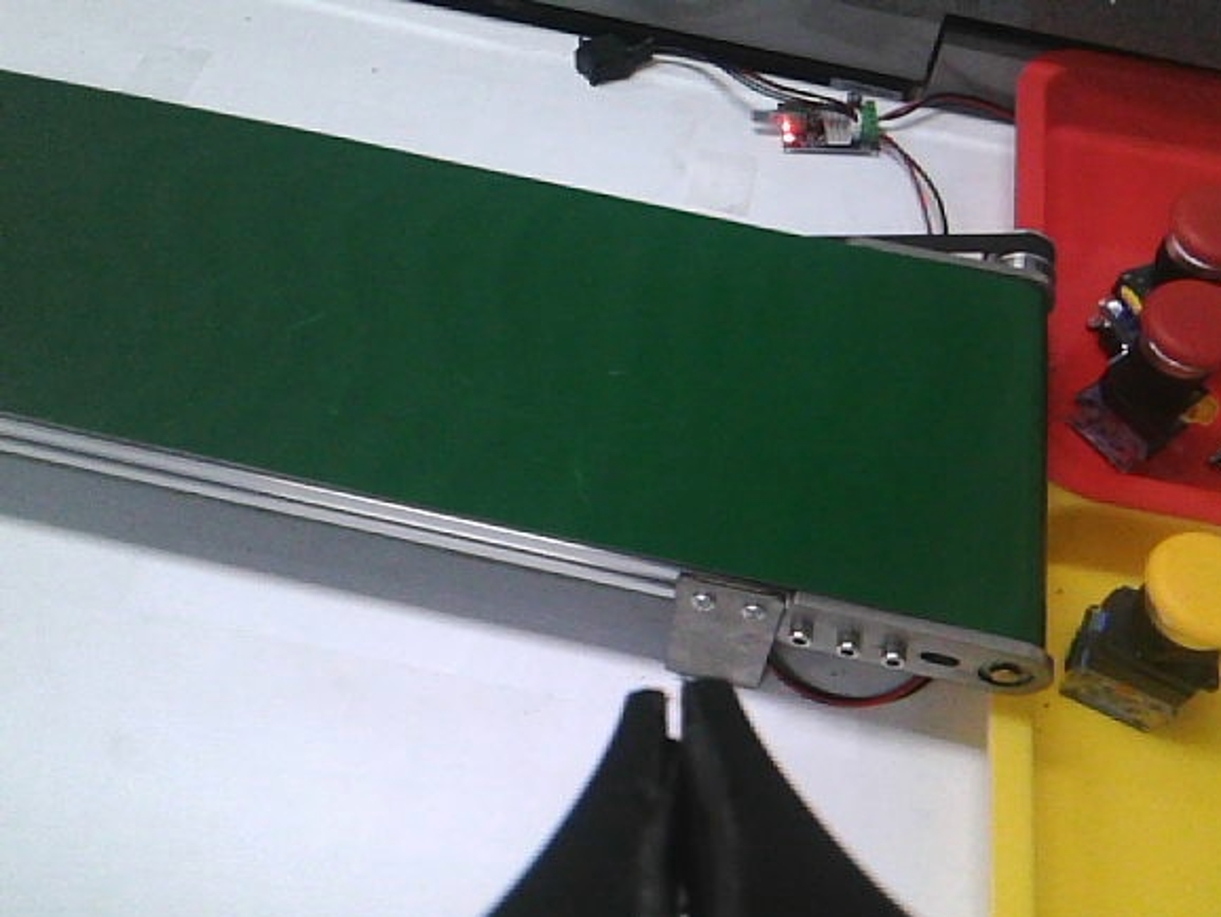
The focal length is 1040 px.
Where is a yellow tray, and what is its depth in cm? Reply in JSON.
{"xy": [1186, 850], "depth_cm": 34.3}
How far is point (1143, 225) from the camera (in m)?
0.499
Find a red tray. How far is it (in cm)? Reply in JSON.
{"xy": [1120, 132], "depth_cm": 52.1}
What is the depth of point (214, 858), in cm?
32.2
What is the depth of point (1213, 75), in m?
0.494
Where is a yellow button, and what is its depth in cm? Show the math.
Position in the image: (1209, 592)
Edge pixels: (1210, 535), (1210, 649)
Apparent span = 649 − 535 = 114 px
Physical span ≈ 3.6 cm
Distance from the camera = focal length × physical span ÷ apparent span = 1040 × 3.6 ÷ 114 = 32.8 cm
